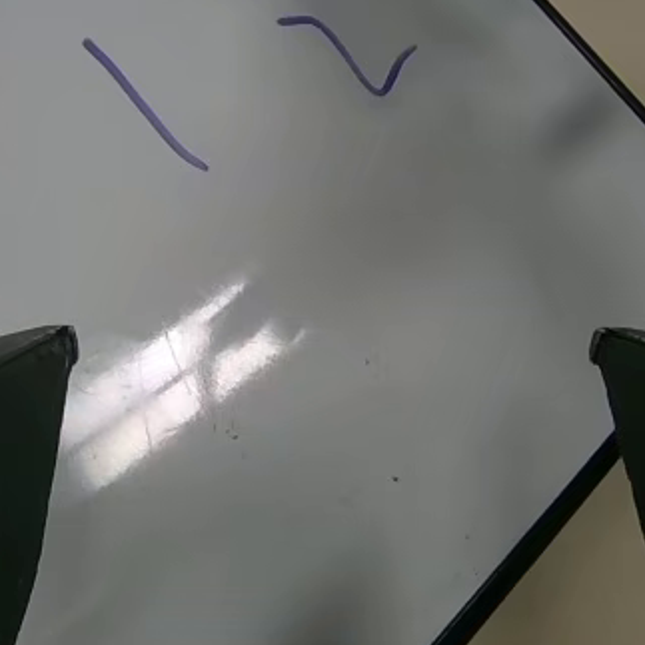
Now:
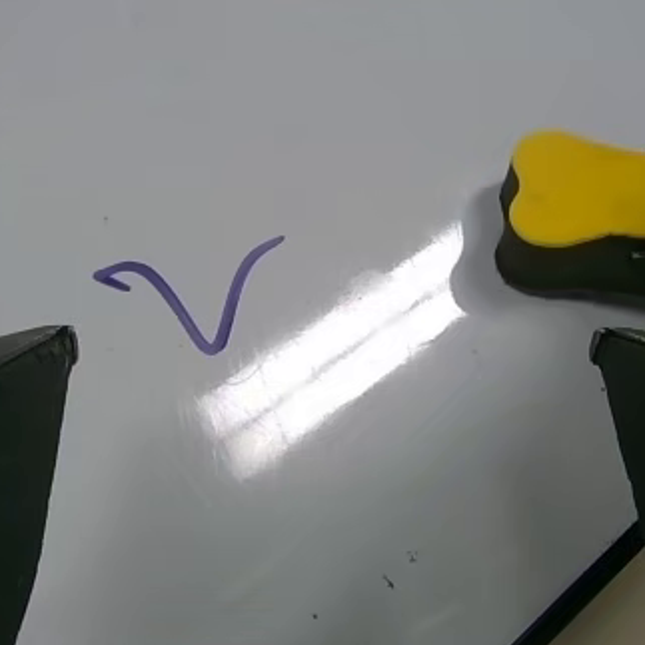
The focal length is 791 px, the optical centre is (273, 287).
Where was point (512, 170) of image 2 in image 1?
moved
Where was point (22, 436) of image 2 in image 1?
on the gripper
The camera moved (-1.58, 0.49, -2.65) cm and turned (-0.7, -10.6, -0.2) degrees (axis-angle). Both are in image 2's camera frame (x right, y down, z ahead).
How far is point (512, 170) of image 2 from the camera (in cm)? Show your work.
In image 1: it moved, so can't triangulate
Depth by eye ~ 18.9 cm
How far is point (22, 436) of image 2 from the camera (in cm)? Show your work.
In image 1: it moves with the camera, so can't triangulate
Depth by eye ~ 8.4 cm
